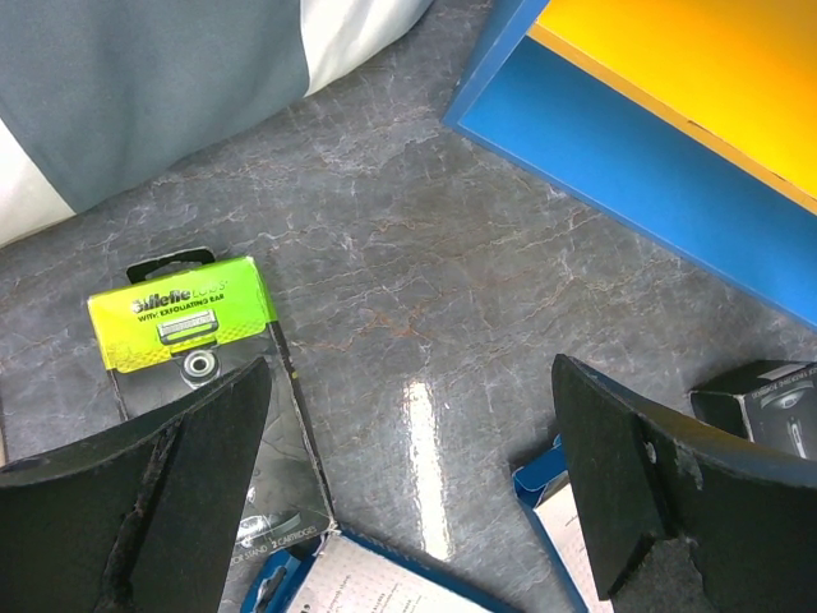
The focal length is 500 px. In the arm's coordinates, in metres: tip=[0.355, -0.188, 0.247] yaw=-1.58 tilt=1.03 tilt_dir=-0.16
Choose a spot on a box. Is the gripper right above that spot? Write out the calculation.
Box: at (764, 401)
Spot straight below the gripper: (334, 372)
Gap right in the image ≈ 0.345 m
Gap up in the image ≈ -0.025 m
Image right, in the arm's axes = (cos(yaw), sin(yaw)) = (cos(-1.58), sin(-1.58)) = (-0.009, -1.000)
Image up, in the arm's axes = (-sin(yaw), cos(yaw)) = (1.000, -0.009)
Move = gap right × image right + gap up × image up = 0.345 × (-0.009, -1.000) + (-0.025) × (1.000, -0.009) = (-0.028, -0.345) m
Target = tip + move = (0.355, -0.188) + (-0.028, -0.345) = (0.327, -0.533) m
Distance to move = √((-0.028)² + (-0.345)²) = 0.346 m
Lined up (within 0.02 m)? 0.346 ≥ 0.02, so no
